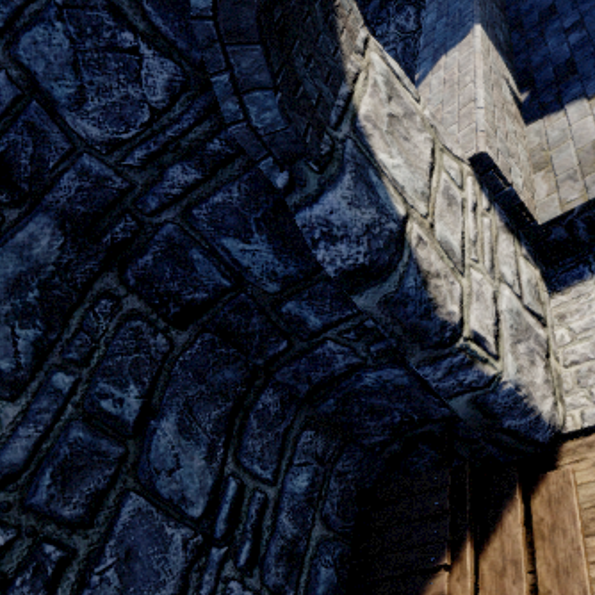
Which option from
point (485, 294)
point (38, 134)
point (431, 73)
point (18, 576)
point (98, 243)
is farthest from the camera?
point (431, 73)

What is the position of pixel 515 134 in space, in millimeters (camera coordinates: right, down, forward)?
(2439, -1802, 6117)

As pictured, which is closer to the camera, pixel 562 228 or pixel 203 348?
pixel 203 348

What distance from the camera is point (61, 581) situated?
2873 millimetres

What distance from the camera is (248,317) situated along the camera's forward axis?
13.2ft

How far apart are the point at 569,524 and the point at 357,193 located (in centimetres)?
264

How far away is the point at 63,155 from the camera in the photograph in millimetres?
3423

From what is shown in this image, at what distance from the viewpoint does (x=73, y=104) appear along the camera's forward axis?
3170mm

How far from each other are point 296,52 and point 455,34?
5.28 meters

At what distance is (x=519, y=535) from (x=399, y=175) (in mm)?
2555

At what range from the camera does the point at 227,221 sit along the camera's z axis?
350cm

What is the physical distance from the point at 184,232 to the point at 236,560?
206 centimetres

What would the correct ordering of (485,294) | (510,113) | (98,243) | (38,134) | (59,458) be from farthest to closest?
1. (510,113)
2. (485,294)
3. (98,243)
4. (38,134)
5. (59,458)

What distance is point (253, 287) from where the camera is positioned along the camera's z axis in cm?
384

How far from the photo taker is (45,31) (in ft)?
9.59

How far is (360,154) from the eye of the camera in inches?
135

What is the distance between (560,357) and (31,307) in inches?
159

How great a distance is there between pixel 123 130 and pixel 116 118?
0.24 ft

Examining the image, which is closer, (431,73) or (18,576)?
(18,576)

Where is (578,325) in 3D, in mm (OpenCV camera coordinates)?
(2514, 248, 4811)

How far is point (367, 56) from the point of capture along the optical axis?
419 cm

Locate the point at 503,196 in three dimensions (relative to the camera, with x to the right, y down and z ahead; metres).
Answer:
(1.95, -0.94, 5.18)

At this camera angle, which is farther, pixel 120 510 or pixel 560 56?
pixel 560 56
